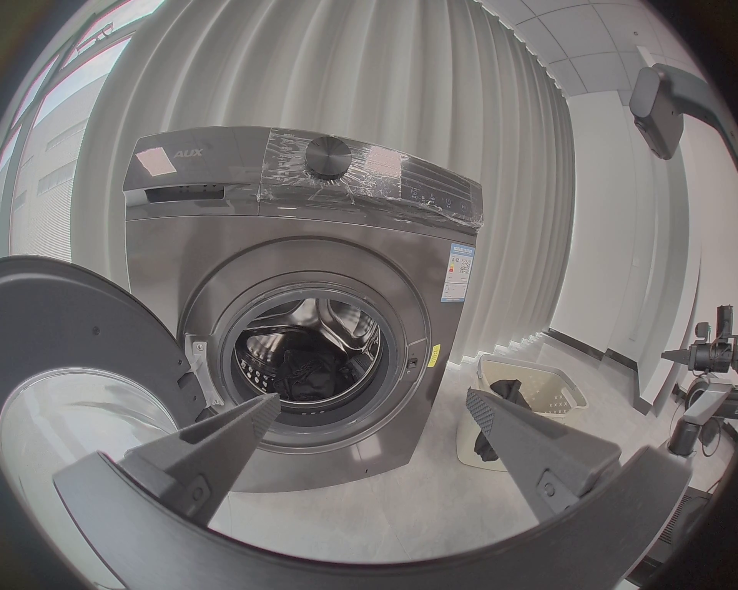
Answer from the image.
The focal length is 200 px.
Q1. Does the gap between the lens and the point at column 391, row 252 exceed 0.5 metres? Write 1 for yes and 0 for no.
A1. 0

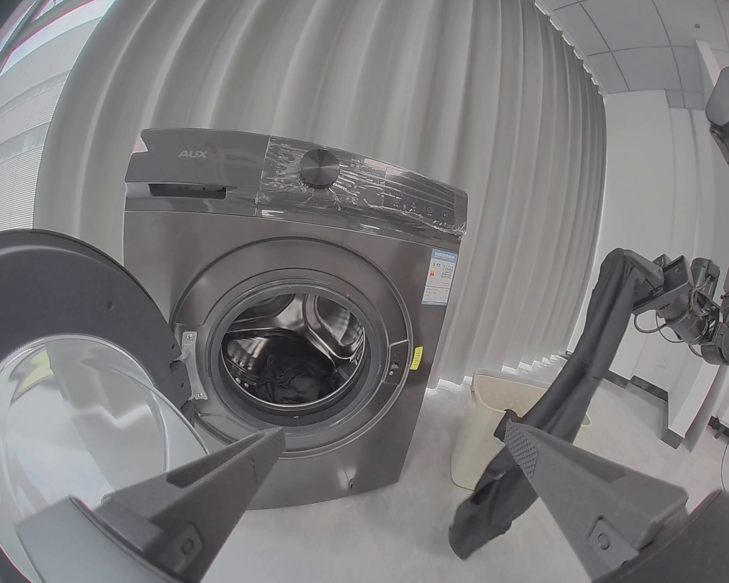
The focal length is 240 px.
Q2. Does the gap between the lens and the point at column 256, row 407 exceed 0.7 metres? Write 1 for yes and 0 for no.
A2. 0

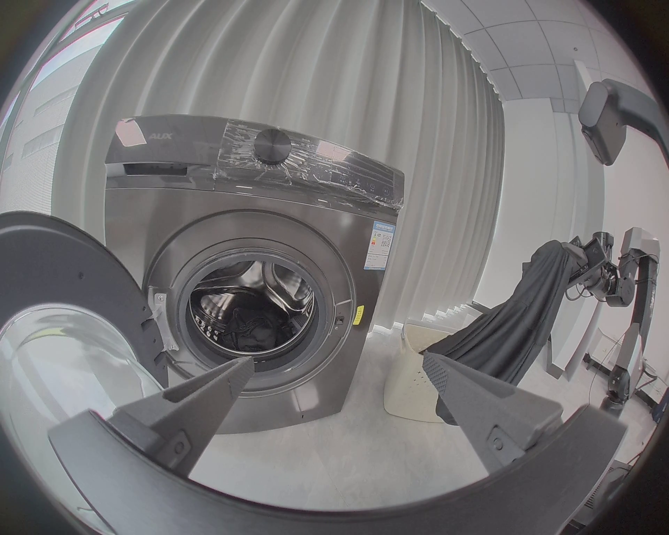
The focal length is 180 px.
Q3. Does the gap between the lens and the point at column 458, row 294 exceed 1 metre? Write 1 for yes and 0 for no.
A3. 1

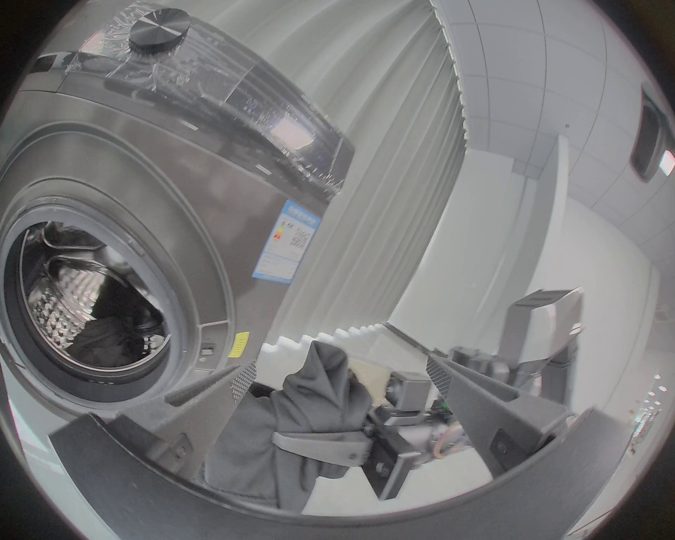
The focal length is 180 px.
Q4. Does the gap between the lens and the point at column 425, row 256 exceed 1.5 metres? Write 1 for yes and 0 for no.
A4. 1

